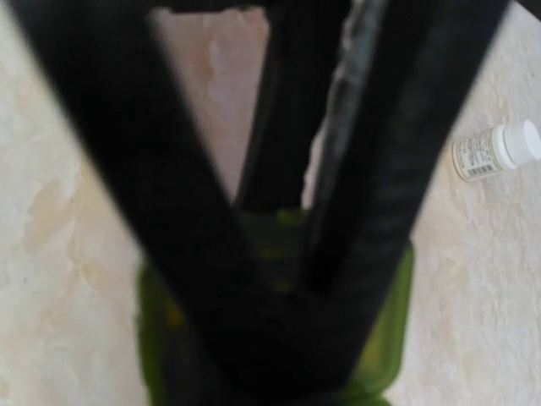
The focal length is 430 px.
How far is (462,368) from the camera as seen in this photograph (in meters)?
0.27

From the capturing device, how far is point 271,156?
86mm

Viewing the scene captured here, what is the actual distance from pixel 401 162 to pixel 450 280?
0.27 metres

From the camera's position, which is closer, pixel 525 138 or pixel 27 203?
pixel 27 203

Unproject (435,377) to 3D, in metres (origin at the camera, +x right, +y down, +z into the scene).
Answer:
(0.109, 0.112, 0.256)

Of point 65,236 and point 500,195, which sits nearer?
point 65,236

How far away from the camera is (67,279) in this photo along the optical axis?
15.3 cm

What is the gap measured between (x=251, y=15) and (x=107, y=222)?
5.37 inches

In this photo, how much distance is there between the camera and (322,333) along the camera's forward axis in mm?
52

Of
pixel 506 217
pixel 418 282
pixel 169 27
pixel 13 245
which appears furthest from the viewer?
pixel 506 217

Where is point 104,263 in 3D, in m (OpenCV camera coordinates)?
(-0.063, 0.024, 0.162)

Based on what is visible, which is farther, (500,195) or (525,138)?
(500,195)

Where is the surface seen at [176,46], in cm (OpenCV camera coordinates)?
(-4.3, -7.5, 19.6)

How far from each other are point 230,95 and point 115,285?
0.10m

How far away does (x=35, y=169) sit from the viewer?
15.3 cm

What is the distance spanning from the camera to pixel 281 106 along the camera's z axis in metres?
0.09

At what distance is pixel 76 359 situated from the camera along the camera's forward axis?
0.488 feet

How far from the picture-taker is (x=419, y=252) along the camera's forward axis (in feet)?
0.87

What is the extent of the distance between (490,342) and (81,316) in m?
0.29

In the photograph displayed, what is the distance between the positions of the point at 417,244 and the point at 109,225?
7.44 inches

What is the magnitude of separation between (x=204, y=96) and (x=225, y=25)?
4.5cm

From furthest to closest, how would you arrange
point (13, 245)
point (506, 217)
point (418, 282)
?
1. point (506, 217)
2. point (418, 282)
3. point (13, 245)

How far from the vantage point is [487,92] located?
1.191 ft
